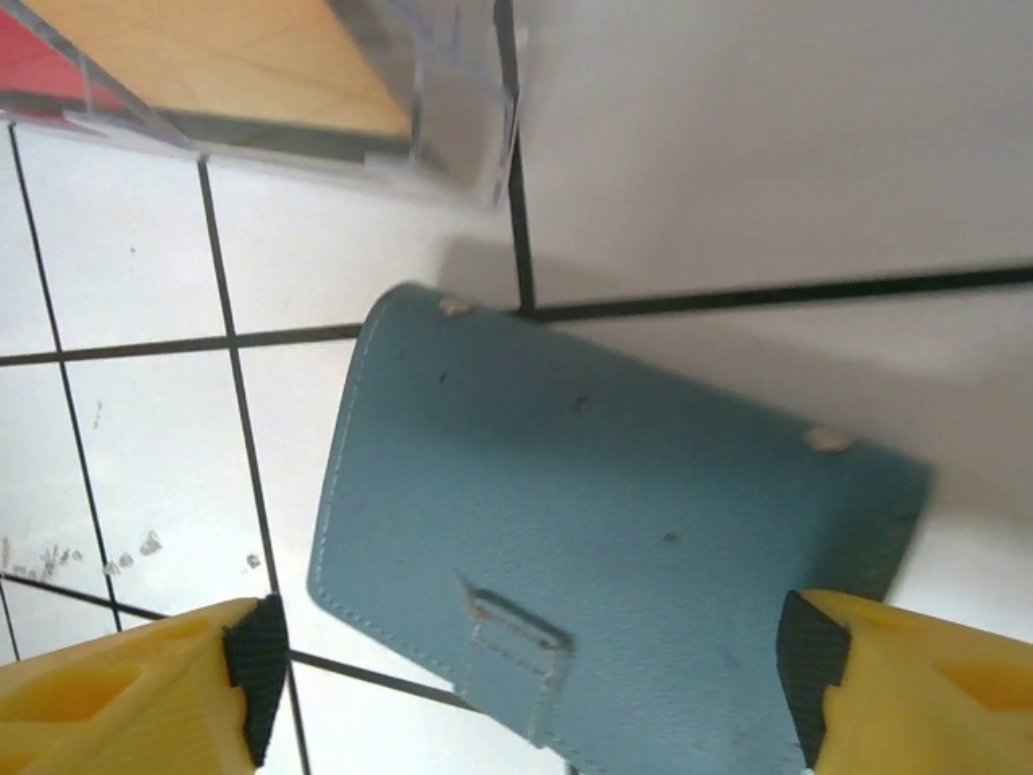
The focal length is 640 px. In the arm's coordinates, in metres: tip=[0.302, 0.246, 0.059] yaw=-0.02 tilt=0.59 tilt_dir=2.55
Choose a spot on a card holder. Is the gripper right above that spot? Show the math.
Card holder: pixel (614, 535)
Where the gripper would land: (593, 569)
Offset right in the image ≈ 0.004 m
Offset up in the image ≈ 0.007 m
Image right, in the arm's axes = (cos(yaw), sin(yaw)) = (cos(-0.02), sin(-0.02)) = (1.000, -0.020)
Image up, in the arm's axes = (-sin(yaw), cos(yaw)) = (0.020, 1.000)
Move = offset right × image right + offset up × image up = 0.004 × (1.000, -0.020) + 0.007 × (0.020, 1.000) = (0.004, 0.007) m
Target = tip + move = (0.302, 0.246) + (0.004, 0.007) = (0.306, 0.253) m
Length of the move = √(0.004² + 0.007²) = 0.008 m
Lined up (within 0.02 m)? 0.008 < 0.02, so yes
